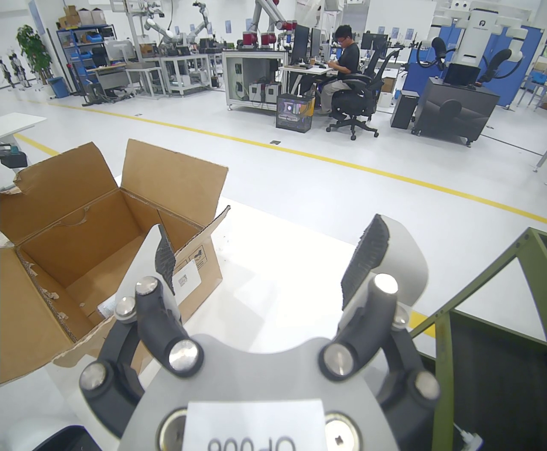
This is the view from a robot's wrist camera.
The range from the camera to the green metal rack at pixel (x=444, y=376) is 454 millimetres.
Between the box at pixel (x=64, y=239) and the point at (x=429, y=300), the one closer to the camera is the box at pixel (x=64, y=239).
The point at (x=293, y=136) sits 2639 millimetres from the camera.
